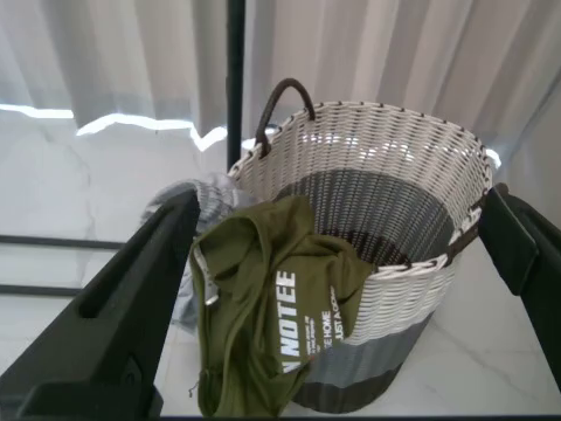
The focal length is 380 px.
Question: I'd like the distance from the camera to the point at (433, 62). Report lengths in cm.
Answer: The camera is 117.2 cm from the point at (433, 62).

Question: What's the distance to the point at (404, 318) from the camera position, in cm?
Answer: That's 44.5 cm.

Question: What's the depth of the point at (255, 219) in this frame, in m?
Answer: 0.319 m from the camera.

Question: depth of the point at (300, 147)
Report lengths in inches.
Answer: 25.4 in.

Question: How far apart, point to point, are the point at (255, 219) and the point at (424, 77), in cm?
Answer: I'd say 111.2 cm.

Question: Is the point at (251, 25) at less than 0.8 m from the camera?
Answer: Nope.

